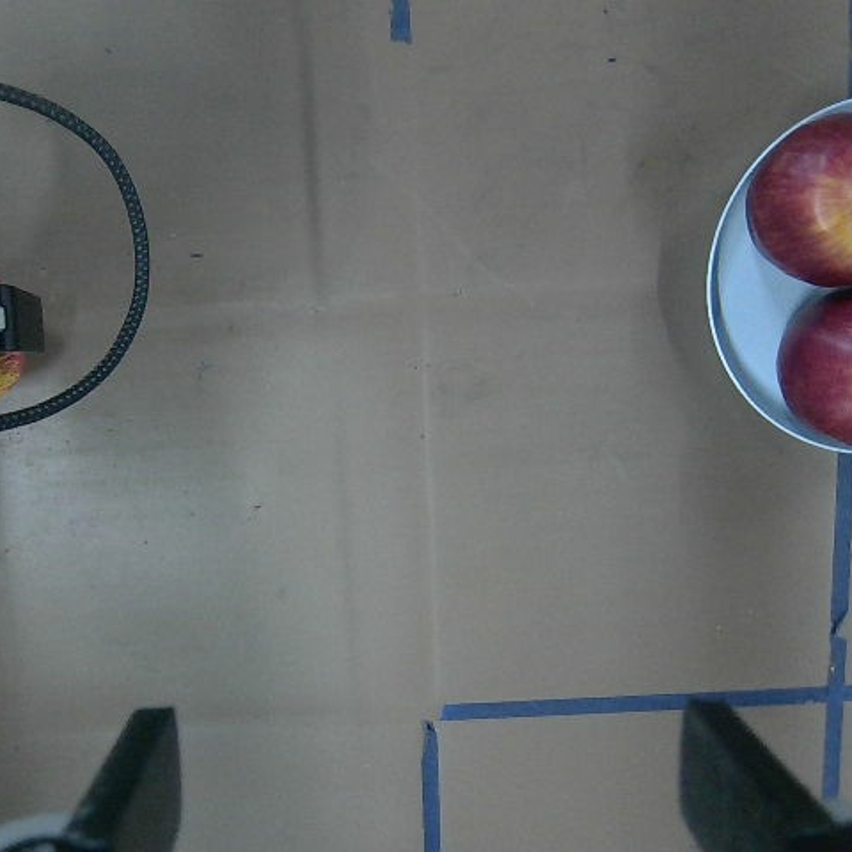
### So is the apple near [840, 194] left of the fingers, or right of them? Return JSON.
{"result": "right"}

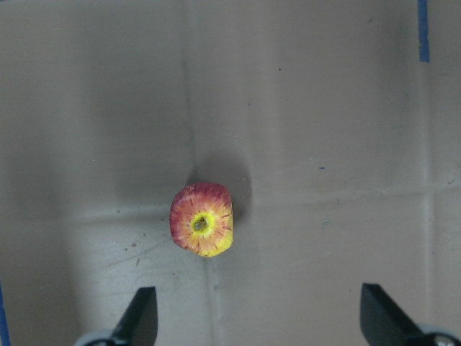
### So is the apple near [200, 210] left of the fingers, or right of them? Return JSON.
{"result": "left"}

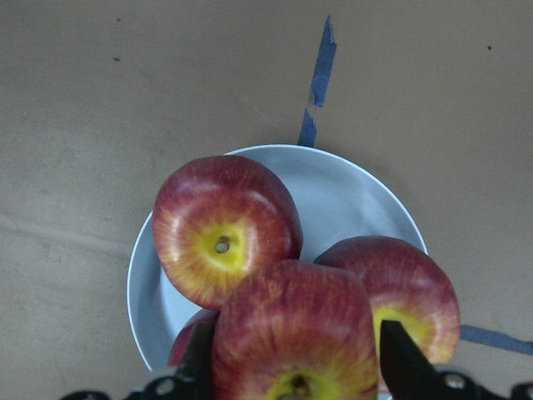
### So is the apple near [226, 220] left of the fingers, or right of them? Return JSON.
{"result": "left"}

